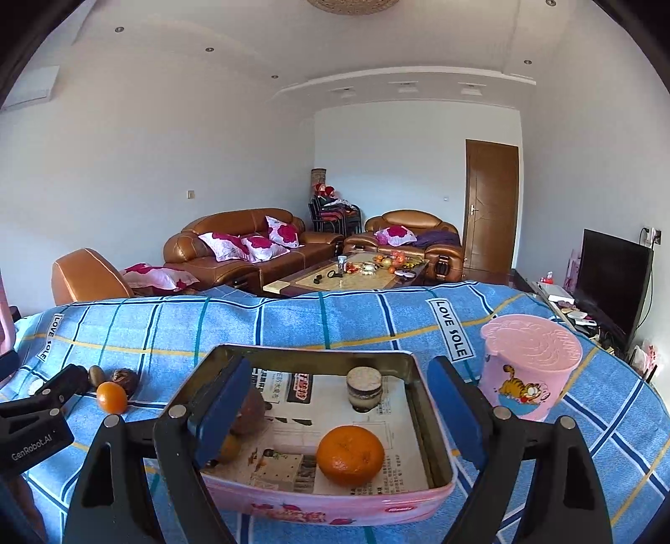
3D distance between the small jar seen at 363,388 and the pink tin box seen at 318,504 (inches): 4.7
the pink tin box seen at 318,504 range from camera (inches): 4.0
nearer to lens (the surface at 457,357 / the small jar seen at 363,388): small jar seen at 363,388
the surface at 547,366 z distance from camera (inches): 5.5
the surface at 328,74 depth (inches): 106.6
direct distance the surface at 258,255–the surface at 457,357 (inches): 90.5
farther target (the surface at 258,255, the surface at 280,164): surface at 280,164
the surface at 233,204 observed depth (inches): 112.5
